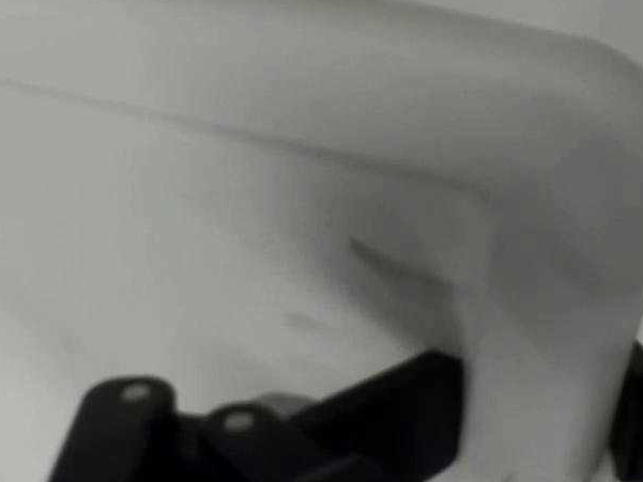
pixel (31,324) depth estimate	195 mm.
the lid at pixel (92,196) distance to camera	162 mm.
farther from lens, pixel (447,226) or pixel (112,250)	Pixel (112,250).
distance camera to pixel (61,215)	169 mm.
